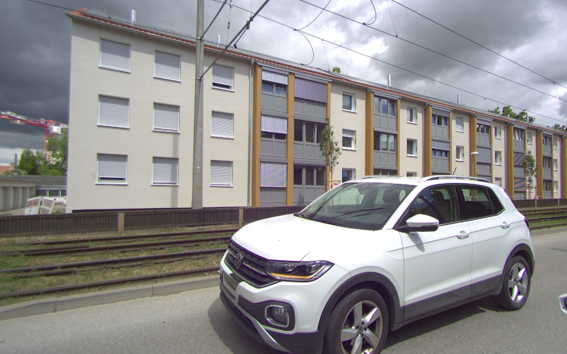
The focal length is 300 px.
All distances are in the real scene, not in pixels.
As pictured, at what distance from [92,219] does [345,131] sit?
16532 millimetres

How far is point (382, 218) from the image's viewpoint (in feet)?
9.22

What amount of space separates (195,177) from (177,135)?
4264 millimetres

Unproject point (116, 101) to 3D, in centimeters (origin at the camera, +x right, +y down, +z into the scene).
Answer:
(-806, -352, 1440)

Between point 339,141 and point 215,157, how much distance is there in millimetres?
8859

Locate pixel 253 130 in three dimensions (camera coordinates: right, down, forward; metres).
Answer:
(-1.78, -2.61, 17.28)

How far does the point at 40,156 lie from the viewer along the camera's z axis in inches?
2114

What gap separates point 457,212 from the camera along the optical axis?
3.15 metres

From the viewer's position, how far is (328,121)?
54.9 ft

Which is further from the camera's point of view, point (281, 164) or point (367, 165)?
point (367, 165)

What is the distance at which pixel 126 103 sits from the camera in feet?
47.8

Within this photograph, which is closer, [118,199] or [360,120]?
[118,199]

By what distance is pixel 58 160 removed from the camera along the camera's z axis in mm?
51483

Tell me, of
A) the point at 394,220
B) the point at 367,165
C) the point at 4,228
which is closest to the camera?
the point at 394,220

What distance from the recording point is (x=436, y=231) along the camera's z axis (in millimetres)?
2883

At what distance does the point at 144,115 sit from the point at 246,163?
19.0 ft

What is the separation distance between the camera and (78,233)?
8.84 meters

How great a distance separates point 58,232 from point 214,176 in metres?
8.59

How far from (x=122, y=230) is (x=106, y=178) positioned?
6181 mm

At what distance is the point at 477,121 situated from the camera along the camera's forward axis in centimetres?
2816

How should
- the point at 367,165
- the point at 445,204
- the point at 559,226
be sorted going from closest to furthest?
1. the point at 445,204
2. the point at 559,226
3. the point at 367,165

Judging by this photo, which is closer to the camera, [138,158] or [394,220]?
[394,220]

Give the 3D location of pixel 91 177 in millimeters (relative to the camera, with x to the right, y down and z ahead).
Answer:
(-8852, 46, 13696)
